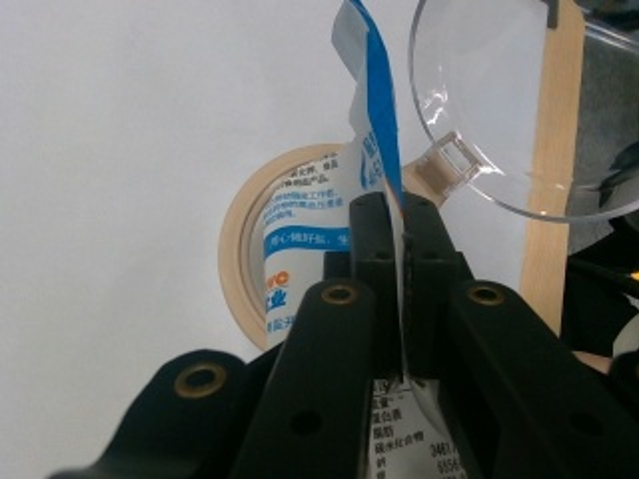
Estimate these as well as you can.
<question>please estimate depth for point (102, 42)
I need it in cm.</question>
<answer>approx. 24.6 centimetres</answer>
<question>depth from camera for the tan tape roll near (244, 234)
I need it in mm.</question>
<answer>approx. 144 millimetres</answer>
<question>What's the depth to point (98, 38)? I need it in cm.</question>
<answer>approx. 24.6 centimetres</answer>
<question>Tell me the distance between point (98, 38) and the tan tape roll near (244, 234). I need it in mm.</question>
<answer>approx. 177 millimetres</answer>
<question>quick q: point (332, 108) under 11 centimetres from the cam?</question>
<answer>no</answer>
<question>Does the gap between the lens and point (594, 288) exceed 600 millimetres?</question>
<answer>no</answer>
